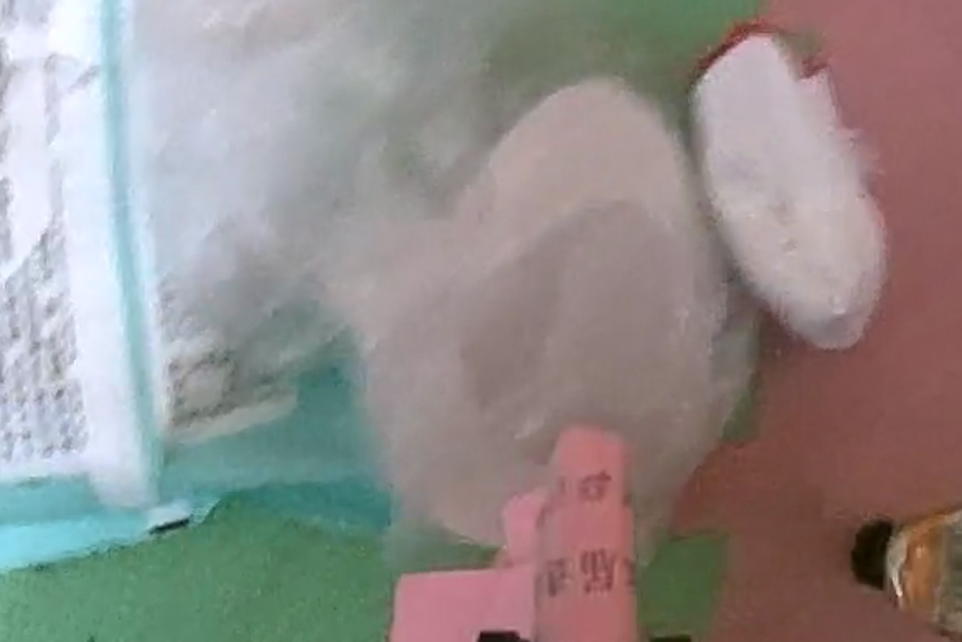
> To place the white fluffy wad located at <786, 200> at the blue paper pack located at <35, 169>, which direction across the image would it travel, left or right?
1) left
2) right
1
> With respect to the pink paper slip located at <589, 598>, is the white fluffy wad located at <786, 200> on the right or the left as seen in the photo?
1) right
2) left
1
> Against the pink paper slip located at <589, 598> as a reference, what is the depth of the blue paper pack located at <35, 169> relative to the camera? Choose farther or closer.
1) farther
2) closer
1
